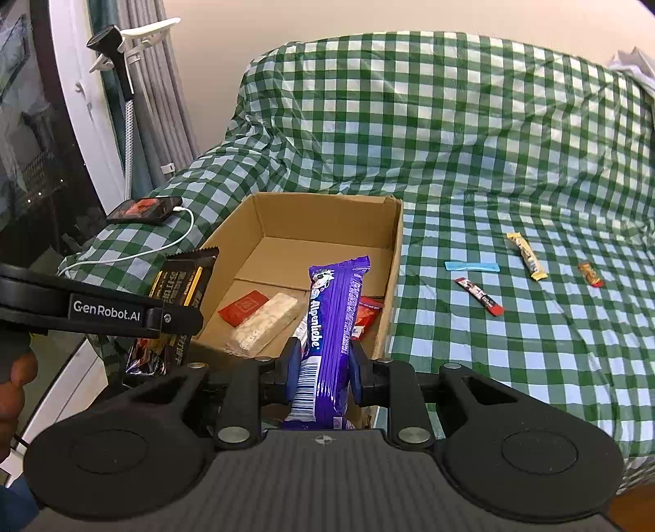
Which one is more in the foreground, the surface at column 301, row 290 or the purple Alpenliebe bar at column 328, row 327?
purple Alpenliebe bar at column 328, row 327
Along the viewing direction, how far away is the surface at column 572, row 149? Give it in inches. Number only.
21.3
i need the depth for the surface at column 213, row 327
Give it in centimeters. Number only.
44.9
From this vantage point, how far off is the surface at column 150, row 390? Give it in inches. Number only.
2.8
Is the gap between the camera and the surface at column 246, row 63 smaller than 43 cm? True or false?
false
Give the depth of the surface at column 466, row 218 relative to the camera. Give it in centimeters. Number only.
64.9
